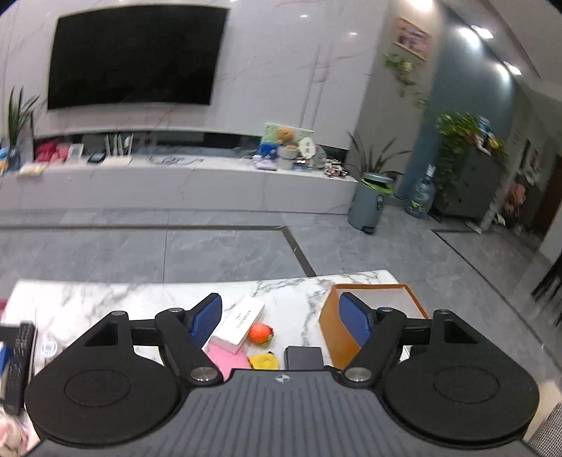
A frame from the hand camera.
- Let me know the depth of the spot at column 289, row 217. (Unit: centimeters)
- 185.8cm.
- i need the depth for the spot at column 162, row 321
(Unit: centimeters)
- 8.6cm.
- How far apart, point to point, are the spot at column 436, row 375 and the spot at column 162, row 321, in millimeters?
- 91mm.
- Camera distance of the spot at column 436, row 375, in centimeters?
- 5.2cm.
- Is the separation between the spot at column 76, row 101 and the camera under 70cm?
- No.
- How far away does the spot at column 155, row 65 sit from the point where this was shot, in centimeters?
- 118.6cm.
